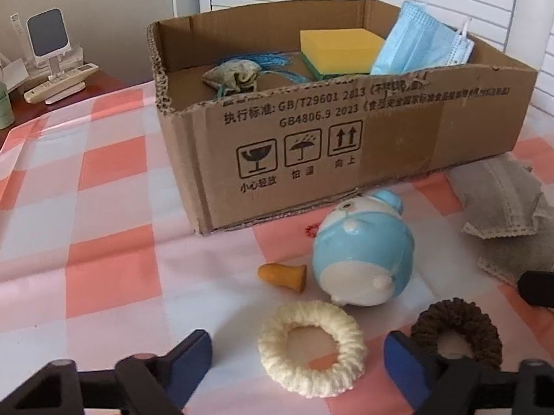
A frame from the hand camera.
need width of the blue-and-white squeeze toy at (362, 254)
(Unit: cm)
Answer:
approx. 4.5 cm
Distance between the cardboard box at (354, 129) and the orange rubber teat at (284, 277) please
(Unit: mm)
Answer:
approx. 83 mm
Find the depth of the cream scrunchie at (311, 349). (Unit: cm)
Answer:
approx. 15.4 cm
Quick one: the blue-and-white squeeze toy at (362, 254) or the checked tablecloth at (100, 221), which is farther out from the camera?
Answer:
the checked tablecloth
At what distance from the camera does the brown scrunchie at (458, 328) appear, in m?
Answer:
approx. 0.150 m
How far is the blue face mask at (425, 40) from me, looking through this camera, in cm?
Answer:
approx. 22.8 cm
